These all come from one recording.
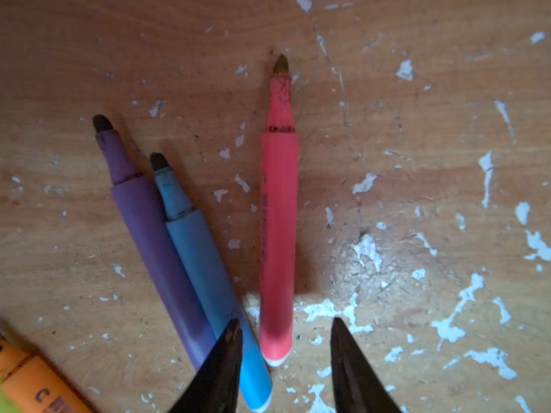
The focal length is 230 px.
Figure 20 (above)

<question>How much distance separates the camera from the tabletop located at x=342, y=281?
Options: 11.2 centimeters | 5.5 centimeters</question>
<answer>11.2 centimeters</answer>
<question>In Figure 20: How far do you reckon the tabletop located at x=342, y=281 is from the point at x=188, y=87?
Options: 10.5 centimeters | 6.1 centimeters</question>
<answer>10.5 centimeters</answer>
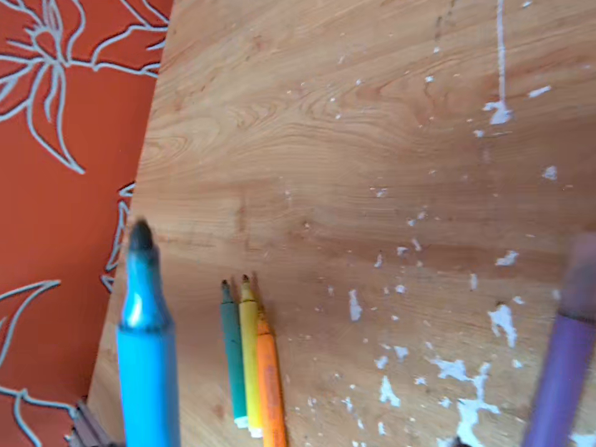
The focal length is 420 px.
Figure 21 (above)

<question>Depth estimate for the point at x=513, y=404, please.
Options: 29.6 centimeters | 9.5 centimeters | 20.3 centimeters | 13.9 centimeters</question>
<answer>20.3 centimeters</answer>
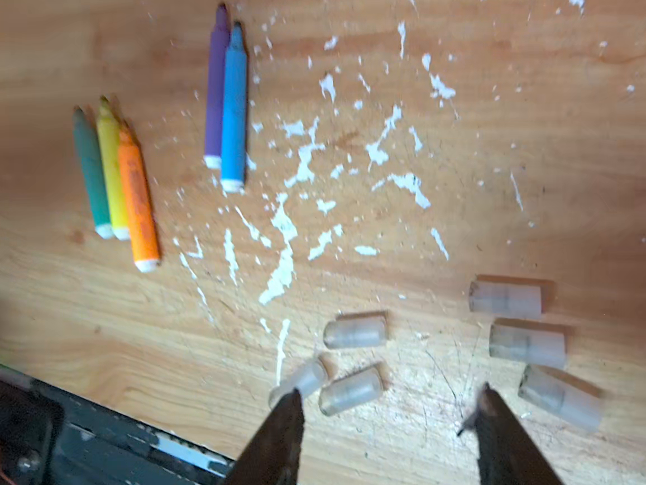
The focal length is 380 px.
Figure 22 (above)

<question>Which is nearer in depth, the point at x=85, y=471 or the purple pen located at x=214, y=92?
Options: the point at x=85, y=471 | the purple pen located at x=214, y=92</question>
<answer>the purple pen located at x=214, y=92</answer>
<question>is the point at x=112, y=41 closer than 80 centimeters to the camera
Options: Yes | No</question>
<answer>Yes</answer>
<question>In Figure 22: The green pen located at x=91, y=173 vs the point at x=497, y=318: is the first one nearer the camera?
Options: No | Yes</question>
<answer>No</answer>
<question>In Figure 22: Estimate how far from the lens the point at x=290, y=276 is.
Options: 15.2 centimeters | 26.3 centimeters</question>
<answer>26.3 centimeters</answer>
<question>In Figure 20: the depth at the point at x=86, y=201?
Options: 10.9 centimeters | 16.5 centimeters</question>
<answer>10.9 centimeters</answer>
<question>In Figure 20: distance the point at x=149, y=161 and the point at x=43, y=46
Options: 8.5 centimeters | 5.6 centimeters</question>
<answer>5.6 centimeters</answer>
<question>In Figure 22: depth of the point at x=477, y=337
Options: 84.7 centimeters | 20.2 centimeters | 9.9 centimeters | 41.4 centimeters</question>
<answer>20.2 centimeters</answer>
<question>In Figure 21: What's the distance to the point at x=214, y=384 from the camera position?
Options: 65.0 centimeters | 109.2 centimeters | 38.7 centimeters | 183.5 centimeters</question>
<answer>38.7 centimeters</answer>
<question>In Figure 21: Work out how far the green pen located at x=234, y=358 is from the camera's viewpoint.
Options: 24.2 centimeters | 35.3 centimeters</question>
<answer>35.3 centimeters</answer>
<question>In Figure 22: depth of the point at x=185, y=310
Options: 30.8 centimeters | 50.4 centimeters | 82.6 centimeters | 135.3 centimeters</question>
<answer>30.8 centimeters</answer>
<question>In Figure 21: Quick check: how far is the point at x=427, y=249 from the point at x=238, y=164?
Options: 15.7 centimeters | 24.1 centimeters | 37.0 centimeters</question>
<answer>24.1 centimeters</answer>
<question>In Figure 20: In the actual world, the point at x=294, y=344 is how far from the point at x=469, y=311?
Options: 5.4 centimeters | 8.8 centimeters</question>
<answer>8.8 centimeters</answer>
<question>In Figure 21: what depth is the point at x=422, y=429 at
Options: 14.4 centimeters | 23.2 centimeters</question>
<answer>23.2 centimeters</answer>
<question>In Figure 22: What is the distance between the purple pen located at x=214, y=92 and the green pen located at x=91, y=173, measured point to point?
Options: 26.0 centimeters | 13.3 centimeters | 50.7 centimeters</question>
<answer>13.3 centimeters</answer>
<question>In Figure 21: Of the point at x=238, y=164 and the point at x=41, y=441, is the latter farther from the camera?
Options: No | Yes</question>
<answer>Yes</answer>
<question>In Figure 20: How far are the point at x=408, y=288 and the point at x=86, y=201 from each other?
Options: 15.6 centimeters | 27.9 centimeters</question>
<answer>15.6 centimeters</answer>
